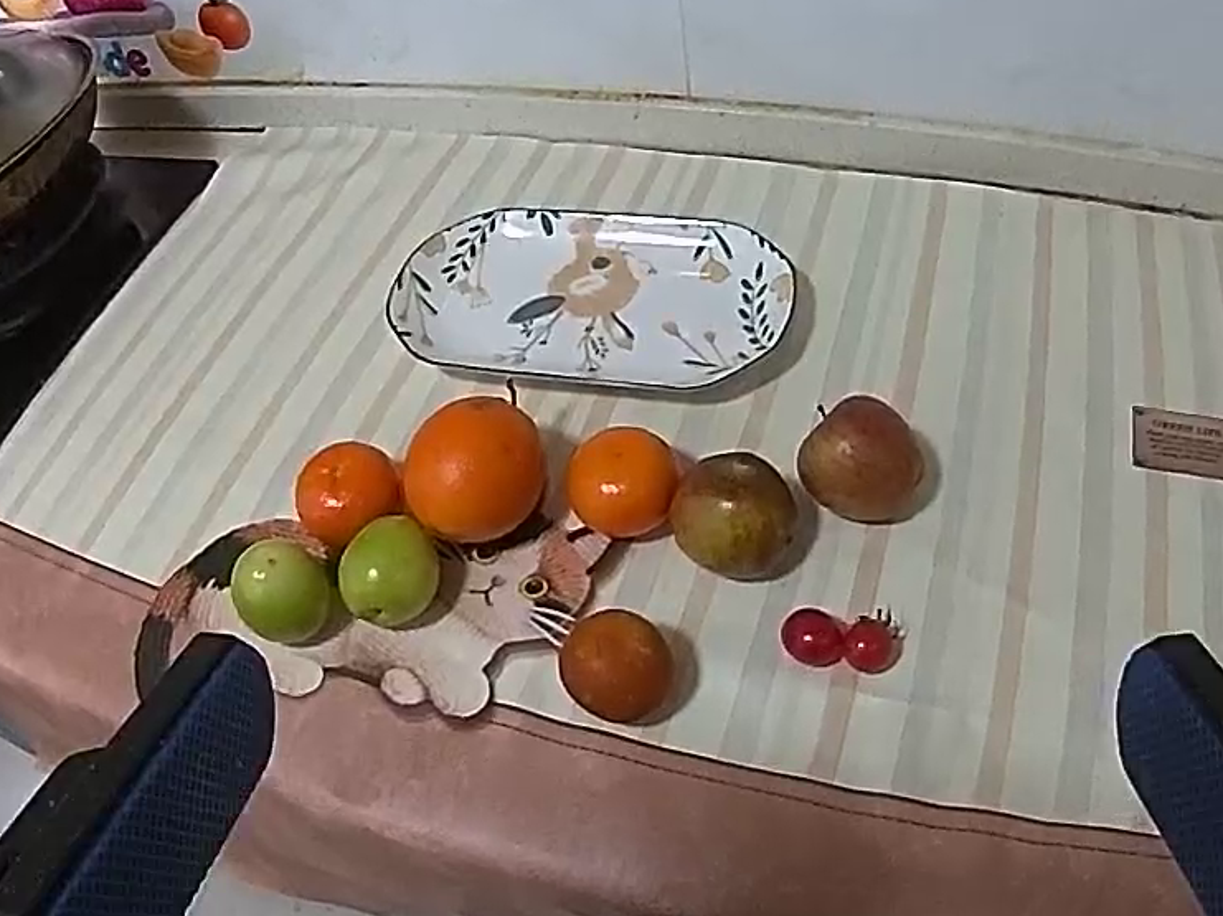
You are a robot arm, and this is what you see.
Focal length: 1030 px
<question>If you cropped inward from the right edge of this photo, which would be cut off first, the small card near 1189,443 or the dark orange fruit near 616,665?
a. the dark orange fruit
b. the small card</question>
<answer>b</answer>
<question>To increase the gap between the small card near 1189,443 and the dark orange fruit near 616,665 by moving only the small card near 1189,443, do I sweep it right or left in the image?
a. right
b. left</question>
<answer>a</answer>
